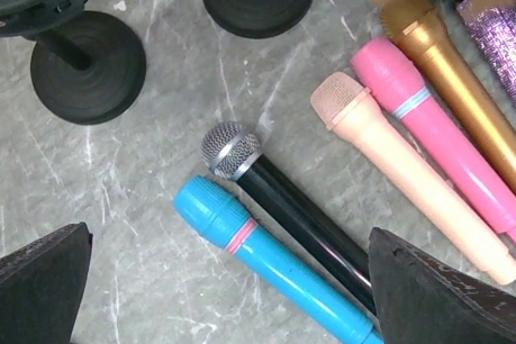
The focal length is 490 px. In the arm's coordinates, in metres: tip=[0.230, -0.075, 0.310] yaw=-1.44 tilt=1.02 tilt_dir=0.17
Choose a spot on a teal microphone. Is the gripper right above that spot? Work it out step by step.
Teal microphone: pixel (279, 272)
Going straight down, the gripper lands at: (257, 242)
Gap right in the picture ≈ 0.019 m
Gap up in the picture ≈ -0.025 m
Picture right, in the arm's axes = (cos(yaw), sin(yaw)) = (cos(-1.44), sin(-1.44)) = (0.130, -0.991)
Picture up, in the arm's axes = (-sin(yaw), cos(yaw)) = (0.991, 0.130)
Move = gap right × picture right + gap up × picture up = 0.019 × (0.130, -0.991) + (-0.025) × (0.991, 0.130) = (-0.022, -0.022) m
Goal = tip + move = (0.230, -0.075) + (-0.022, -0.022) = (0.208, -0.097) m
Distance to move = √((-0.022)² + (-0.022)²) = 0.031 m
Lined up (within 0.02 m)? 0.031 ≥ 0.02, so no
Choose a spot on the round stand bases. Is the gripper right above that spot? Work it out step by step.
Round stand bases: pixel (88, 65)
Going straight down, the gripper lands at: (257, 242)
Gap right in the picture ≈ -0.159 m
Gap up in the picture ≈ 0.160 m
Picture right, in the arm's axes = (cos(yaw), sin(yaw)) = (cos(-1.44), sin(-1.44)) = (0.130, -0.991)
Picture up, in the arm's axes = (-sin(yaw), cos(yaw)) = (0.991, 0.130)
Move = gap right × picture right + gap up × picture up = -0.159 × (0.130, -0.991) + 0.160 × (0.991, 0.130) = (0.138, 0.178) m
Goal = tip + move = (0.230, -0.075) + (0.138, 0.178) = (0.368, 0.103) m
Distance to move = √(0.138² + 0.178²) = 0.225 m
Lined up (within 0.02 m)? 0.225 ≥ 0.02, so no
